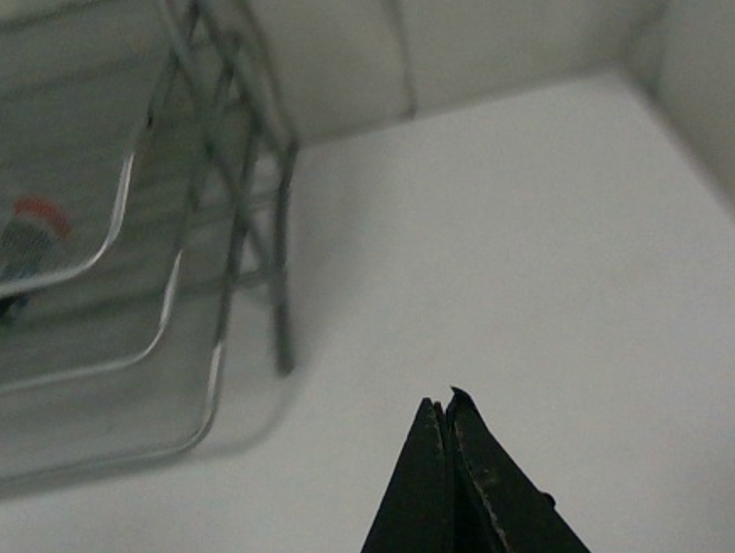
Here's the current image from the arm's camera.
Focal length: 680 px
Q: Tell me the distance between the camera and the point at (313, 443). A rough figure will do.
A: 403 mm
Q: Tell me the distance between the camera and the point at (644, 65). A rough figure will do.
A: 597 mm
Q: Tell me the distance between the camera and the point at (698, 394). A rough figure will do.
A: 371 mm
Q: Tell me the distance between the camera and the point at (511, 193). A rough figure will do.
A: 529 mm
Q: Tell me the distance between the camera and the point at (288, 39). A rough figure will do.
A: 548 mm
